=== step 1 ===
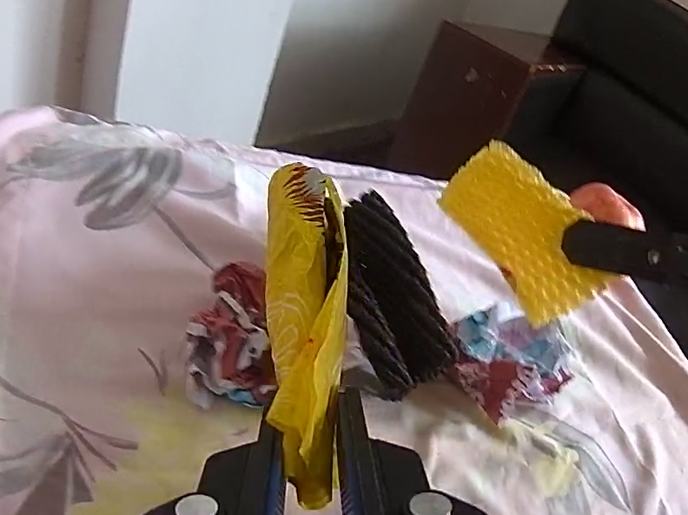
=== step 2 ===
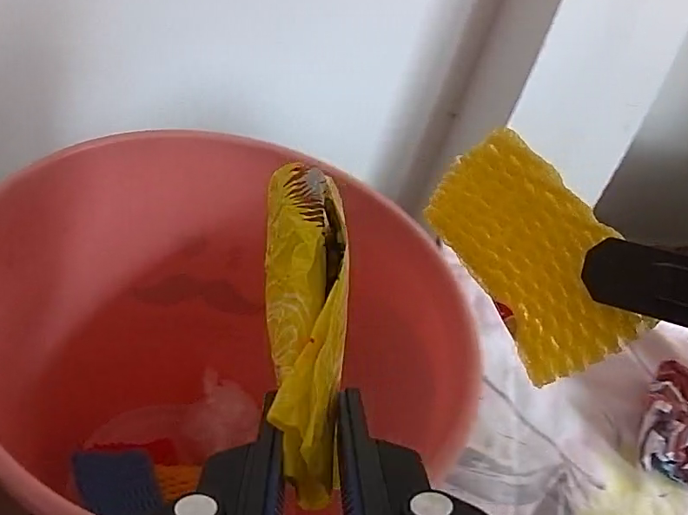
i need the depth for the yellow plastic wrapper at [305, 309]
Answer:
12.3 cm
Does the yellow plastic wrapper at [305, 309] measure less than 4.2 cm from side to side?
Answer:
yes
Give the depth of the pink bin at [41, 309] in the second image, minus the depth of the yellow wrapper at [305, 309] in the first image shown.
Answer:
13.2 cm
